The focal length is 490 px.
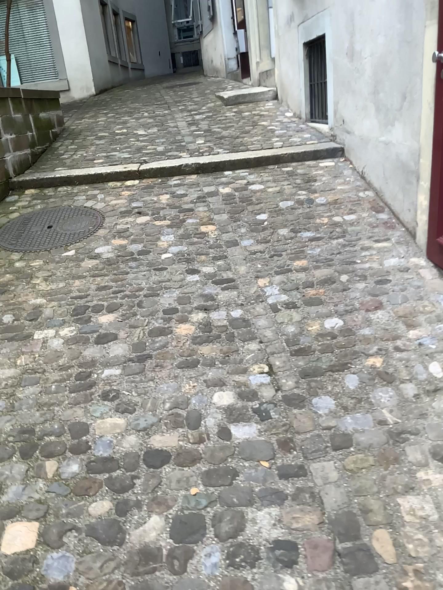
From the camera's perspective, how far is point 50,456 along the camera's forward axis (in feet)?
5.59

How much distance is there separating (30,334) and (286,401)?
1239 mm

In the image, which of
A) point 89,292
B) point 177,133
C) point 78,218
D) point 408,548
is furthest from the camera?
point 177,133

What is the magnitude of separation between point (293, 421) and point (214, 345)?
0.53 metres

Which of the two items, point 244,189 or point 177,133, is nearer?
point 244,189

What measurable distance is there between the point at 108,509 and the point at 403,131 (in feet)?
7.77

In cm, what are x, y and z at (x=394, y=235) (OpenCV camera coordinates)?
(103, -32, 289)

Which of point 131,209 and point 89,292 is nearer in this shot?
point 89,292

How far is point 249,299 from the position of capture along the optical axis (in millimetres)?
2463

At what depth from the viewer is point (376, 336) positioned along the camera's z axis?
2131 mm

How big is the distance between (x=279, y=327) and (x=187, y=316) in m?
0.45

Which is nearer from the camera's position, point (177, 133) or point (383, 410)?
point (383, 410)

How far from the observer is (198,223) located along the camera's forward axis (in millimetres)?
3230

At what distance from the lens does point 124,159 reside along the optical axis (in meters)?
4.32

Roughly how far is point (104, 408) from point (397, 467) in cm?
107

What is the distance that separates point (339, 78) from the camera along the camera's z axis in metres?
3.96

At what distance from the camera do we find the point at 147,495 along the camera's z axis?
1.57m

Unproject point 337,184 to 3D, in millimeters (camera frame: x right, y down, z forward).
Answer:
(853, -764, 3596)

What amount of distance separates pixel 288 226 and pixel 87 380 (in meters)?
1.65

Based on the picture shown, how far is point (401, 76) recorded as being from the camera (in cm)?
264

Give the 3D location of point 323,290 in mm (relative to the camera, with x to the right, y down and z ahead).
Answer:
(517, 9, 2473)

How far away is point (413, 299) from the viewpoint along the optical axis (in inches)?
91.4

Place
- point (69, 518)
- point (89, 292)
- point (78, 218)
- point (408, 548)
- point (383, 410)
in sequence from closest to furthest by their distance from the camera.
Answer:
point (408, 548)
point (69, 518)
point (383, 410)
point (89, 292)
point (78, 218)
